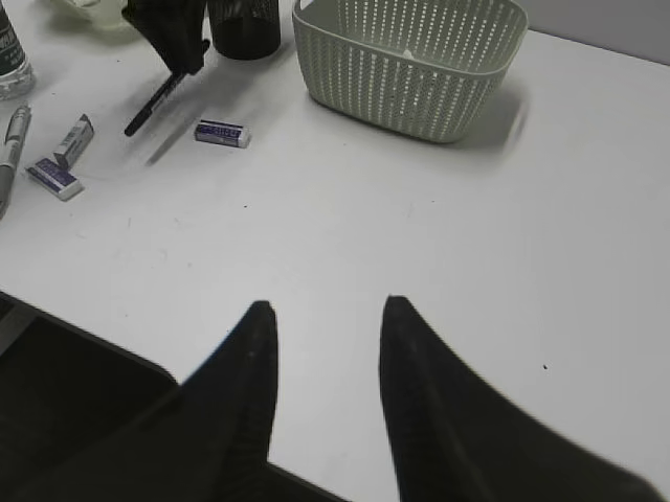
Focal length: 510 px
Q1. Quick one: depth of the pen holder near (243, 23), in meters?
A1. It's about 0.546 meters away.

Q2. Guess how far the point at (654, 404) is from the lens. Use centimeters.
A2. About 34.8 centimeters.

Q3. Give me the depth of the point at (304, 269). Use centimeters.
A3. It's roughly 40.1 centimeters from the lens.

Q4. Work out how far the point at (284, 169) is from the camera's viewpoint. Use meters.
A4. It's about 0.469 meters away.

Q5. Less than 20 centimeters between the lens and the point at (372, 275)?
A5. no

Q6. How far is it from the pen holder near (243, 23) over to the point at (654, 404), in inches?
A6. ~19.7 inches

